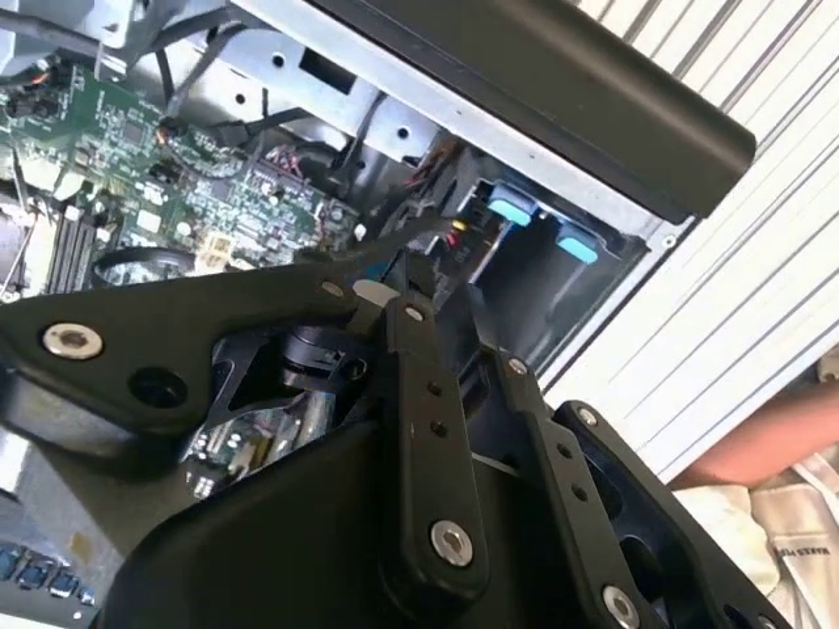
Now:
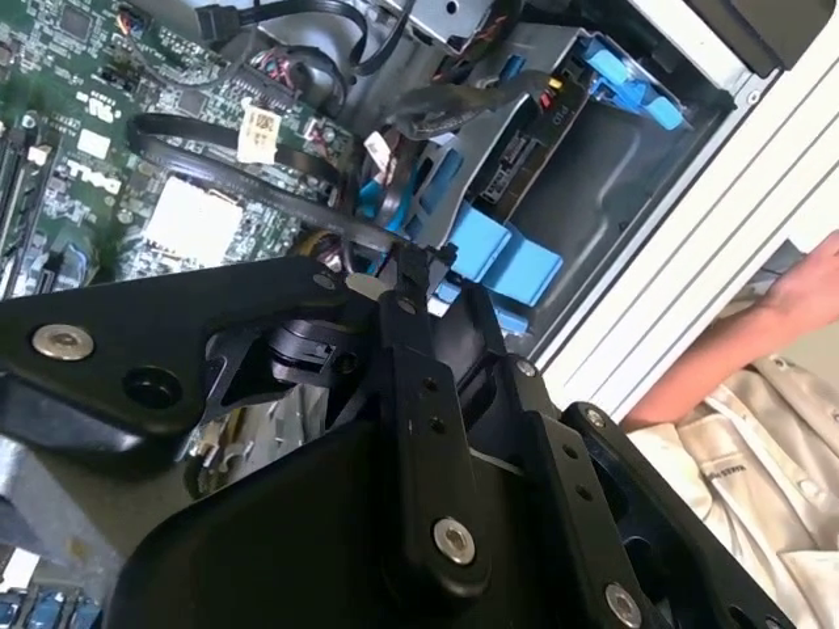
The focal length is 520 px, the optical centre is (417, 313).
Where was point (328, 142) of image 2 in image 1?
[337, 220]
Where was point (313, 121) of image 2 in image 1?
[321, 204]
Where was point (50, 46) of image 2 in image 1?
[116, 149]
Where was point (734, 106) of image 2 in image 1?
[648, 249]
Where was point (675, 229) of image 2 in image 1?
[717, 303]
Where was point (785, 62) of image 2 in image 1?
[699, 212]
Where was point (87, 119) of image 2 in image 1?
[143, 203]
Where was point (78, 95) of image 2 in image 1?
[136, 184]
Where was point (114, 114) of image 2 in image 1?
[163, 198]
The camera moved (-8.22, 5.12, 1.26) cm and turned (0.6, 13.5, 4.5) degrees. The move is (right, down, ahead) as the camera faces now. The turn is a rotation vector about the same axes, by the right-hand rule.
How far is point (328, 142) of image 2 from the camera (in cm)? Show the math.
In image 1: (337, 220)
Lens distortion: small
Without the rotation = (337, 220) rotated by (-0.6, -13.5, -4.5) degrees = (197, 231)
Disparity in x = 197 - 328 = -131 px
Pixels from centre = 197 - 417 = -220 px
Depth = (focal length * move right - pixels from centre * move ahead) / disparity = (520 * (-8.22) - (-220) * 1.26) / (-131) = (-4274.4 - (-277.2)) / (-131) = -3997.2 / (-131) = 30.5 cm
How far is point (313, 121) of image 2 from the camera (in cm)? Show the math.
In image 1: (321, 204)
Lens distortion: small
Without the rotation = (321, 204) rotated by (-0.6, -13.5, -4.5) degrees = (177, 215)
Disparity in x = 177 - 313 = -136 px
Pixels from centre = 177 - 417 = -240 px
Depth = (focal length * move right - pixels from centre * move ahead) / disparity = (520 * (-8.22) - (-240) * 1.26) / (-136) = (-4274.4 - (-302.4)) / (-136) = -3972 / (-136) = 29.2 cm
